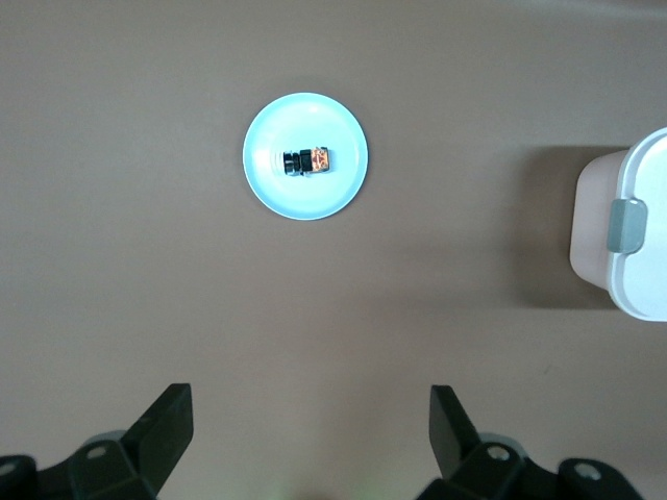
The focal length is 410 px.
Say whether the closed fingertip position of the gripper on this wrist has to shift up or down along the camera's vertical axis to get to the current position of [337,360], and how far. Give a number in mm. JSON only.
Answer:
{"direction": "down", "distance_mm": 115}

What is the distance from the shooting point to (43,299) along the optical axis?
2.153 ft

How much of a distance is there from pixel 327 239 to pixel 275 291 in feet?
0.39

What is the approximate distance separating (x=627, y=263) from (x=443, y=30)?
1.339 ft

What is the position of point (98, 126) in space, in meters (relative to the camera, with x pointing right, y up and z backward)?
(-0.365, 0.196, -0.614)

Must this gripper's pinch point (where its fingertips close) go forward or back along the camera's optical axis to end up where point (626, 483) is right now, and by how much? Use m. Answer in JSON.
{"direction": "back", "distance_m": 0.070}

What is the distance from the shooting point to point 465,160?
621 mm

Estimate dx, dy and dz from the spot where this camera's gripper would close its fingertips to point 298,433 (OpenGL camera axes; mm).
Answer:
(-55, -246, -528)

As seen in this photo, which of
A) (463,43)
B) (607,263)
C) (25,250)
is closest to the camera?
(607,263)

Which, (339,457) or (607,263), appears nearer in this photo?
(607,263)

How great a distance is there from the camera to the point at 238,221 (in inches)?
25.05

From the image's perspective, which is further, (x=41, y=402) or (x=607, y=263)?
(x=41, y=402)

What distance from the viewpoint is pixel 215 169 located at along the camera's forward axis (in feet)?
2.05

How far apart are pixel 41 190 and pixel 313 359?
1.671 feet

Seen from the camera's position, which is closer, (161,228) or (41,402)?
(161,228)

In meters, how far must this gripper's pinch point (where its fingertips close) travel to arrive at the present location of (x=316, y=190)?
0.49

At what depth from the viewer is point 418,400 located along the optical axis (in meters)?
0.68

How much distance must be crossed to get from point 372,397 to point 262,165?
0.42 meters

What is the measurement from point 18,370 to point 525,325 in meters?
0.85

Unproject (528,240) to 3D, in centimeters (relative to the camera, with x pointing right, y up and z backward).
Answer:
(30.6, 2.3, -64.0)

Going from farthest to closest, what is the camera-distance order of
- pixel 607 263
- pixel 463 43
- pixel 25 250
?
1. pixel 25 250
2. pixel 463 43
3. pixel 607 263

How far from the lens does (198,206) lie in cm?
63.3

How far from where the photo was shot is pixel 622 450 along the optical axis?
2.287ft

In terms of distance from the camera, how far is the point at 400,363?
672 mm

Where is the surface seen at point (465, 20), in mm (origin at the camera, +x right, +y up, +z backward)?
(190, 346, -591)

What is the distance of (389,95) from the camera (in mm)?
607

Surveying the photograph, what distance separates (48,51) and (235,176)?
12.95 inches
